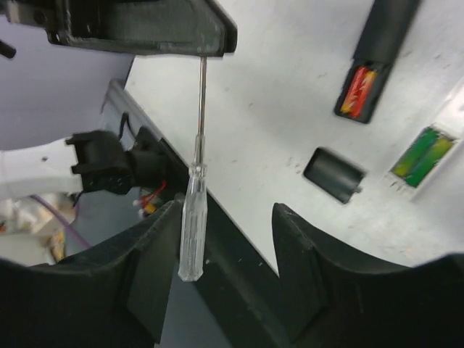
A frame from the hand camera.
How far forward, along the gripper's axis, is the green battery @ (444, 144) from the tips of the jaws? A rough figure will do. ~3 inches
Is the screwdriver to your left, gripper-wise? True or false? True
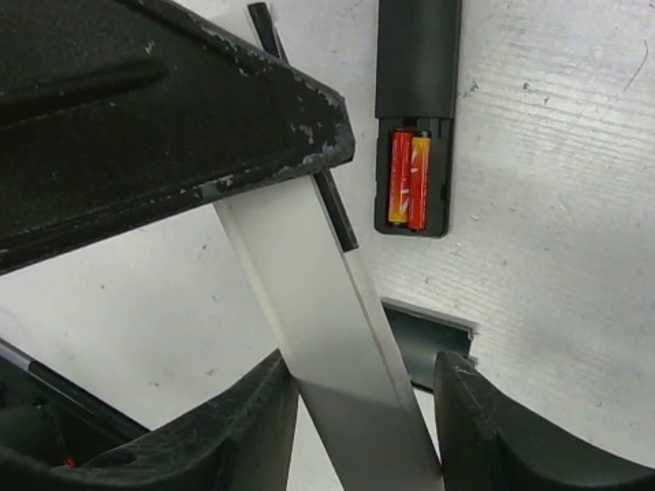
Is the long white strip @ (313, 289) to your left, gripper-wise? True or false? True
